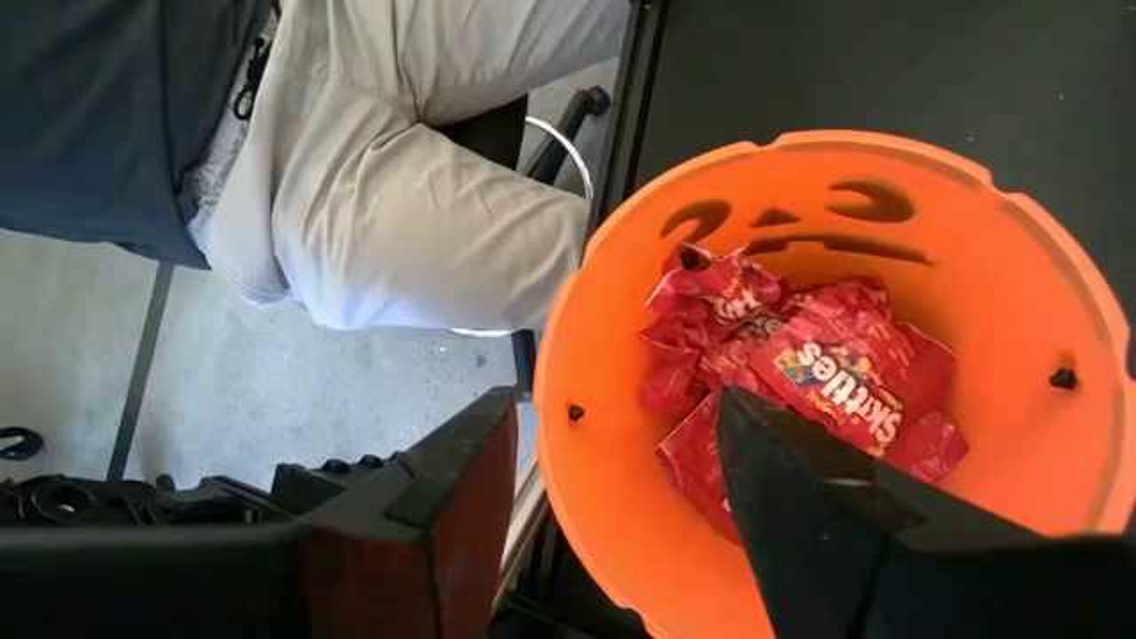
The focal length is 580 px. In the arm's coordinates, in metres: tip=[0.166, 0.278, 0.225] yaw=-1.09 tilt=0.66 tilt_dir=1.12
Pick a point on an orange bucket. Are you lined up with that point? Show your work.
Orange bucket: pixel (604, 304)
Where the gripper would land if it went straight down: (758, 409)
Gap right in the picture ≈ -0.044 m
Gap up in the picture ≈ 0.042 m
Picture right, in the arm's axes = (cos(yaw), sin(yaw)) = (cos(-1.09), sin(-1.09)) = (0.462, -0.887)
Picture up, in the arm's axes = (-sin(yaw), cos(yaw)) = (0.887, 0.462)
Move = gap right × picture right + gap up × picture up = -0.044 × (0.462, -0.887) + 0.042 × (0.887, 0.462) = (0.017, 0.058) m
Goal = tip + move = (0.166, 0.278) + (0.017, 0.058) = (0.183, 0.336) m
Length of the move = √(0.017² + 0.058²) = 0.060 m
Lined up (within 0.02 m)? 0.060 ≥ 0.02, so no
